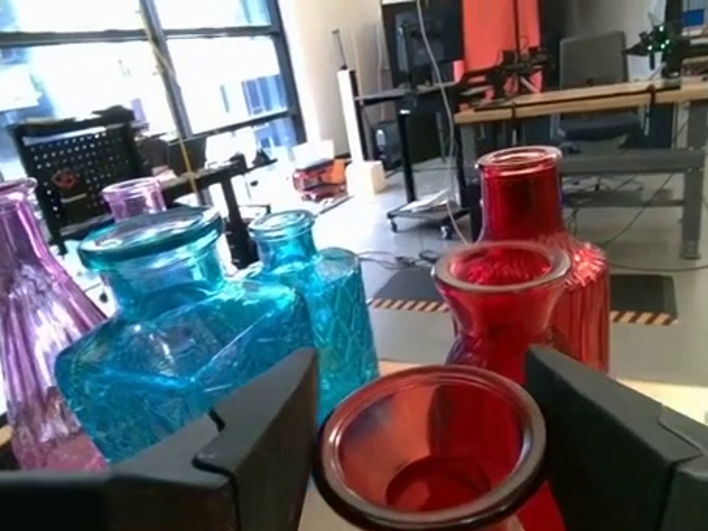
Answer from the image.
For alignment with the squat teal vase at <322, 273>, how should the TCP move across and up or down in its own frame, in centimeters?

3.5 cm to the left / 2.0 cm down.

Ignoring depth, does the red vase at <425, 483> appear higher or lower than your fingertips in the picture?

Lower.

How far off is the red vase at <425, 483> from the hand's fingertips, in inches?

Roughly 0.9 in.

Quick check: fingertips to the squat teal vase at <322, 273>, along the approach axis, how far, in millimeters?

Roughly 116 mm.

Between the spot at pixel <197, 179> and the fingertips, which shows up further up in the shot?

The spot at pixel <197, 179>.

